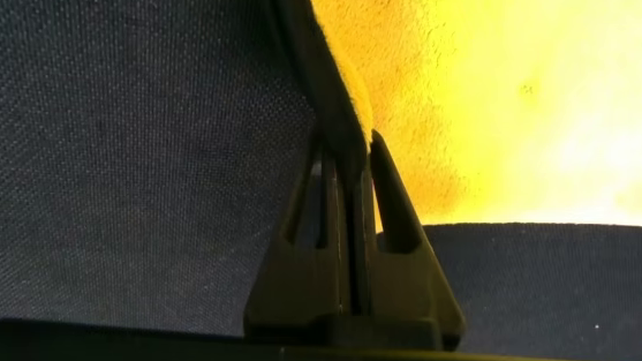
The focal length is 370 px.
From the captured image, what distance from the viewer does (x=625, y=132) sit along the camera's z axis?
0.162m

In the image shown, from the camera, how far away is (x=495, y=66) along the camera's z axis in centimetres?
13.7

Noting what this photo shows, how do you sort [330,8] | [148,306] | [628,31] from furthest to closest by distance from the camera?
[148,306]
[628,31]
[330,8]

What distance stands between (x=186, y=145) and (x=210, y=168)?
1.3 cm

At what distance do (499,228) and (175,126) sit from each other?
0.535 ft

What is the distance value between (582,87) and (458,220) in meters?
0.073

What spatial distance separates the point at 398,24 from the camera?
121mm

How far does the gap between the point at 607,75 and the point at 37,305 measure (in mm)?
249

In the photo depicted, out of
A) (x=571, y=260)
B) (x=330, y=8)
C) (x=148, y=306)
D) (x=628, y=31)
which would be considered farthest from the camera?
(x=571, y=260)

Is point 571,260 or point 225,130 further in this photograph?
point 571,260

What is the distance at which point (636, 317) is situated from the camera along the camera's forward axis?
28.6 cm

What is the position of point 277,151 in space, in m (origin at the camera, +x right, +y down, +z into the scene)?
(-0.017, -0.011, 0.142)

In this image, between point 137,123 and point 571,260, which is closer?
point 137,123

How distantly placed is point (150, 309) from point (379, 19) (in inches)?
6.16

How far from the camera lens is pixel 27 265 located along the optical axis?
14.1cm

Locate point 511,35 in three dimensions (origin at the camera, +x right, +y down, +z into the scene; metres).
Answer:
(0.066, -0.050, 0.131)

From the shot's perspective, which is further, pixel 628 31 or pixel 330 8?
pixel 628 31

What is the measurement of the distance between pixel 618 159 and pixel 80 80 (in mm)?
216

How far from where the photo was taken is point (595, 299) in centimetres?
25.8

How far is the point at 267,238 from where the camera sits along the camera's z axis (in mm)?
164

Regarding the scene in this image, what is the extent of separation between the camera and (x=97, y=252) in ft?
0.477

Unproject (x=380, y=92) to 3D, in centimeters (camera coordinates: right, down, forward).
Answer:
(2.1, -3.1, 13.4)

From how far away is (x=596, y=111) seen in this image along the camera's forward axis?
15.5 cm
